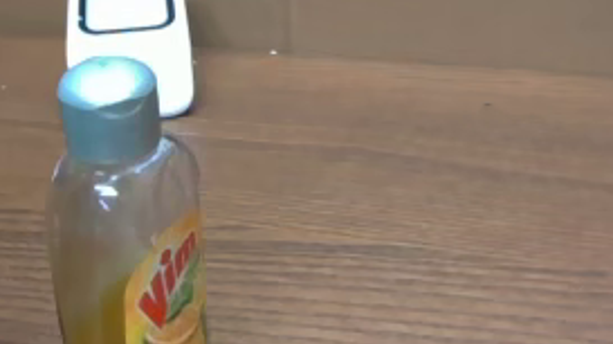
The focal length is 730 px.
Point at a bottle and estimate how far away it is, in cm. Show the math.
Pixel: (126, 239)
Edges: (54, 280), (203, 265)
Size in the image = sqrt((203 - 54)**2 + (280 - 265)**2) = 150 px
Real size ~ 5.1 cm
Distance from the camera = focal length * real size / size in the image = 730 * 5.1 / 150 = 24.8 cm
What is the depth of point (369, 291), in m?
0.373
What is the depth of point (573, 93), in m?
0.569
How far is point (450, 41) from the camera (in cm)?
61.5
